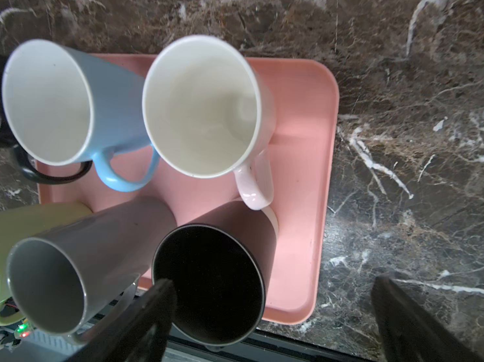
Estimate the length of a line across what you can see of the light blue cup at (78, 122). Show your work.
Actual size ≈ 8.0 cm
Endpoints: (62, 165), (102, 60)
Size in pixels = √((102 - 62)² + (165 - 60)²) = 112 px
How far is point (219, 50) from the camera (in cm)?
13.4
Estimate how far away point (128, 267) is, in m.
0.207
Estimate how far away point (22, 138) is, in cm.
16.7
